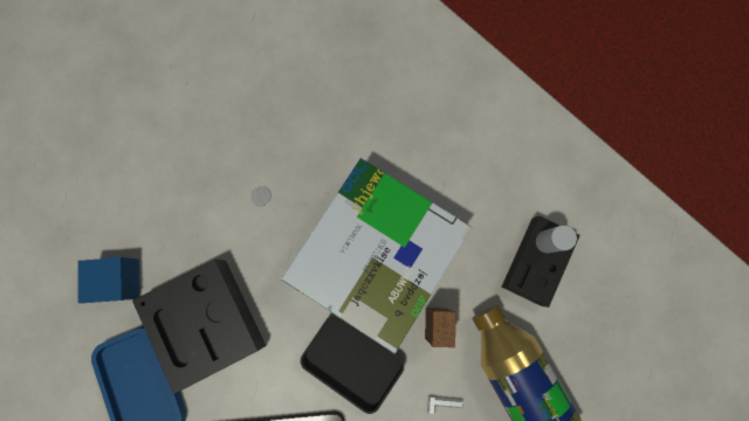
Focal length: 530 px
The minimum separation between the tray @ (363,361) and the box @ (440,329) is 3.1 cm.
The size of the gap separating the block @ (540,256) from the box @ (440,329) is 6.4 cm.
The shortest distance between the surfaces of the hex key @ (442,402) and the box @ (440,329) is 5.8 cm.
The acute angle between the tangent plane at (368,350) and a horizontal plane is 0 degrees.
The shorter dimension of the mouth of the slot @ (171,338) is 1.7 cm.
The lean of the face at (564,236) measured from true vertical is 90 degrees.
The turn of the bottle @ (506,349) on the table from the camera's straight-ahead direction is 30 degrees.
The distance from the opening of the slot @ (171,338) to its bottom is 1.1 cm.
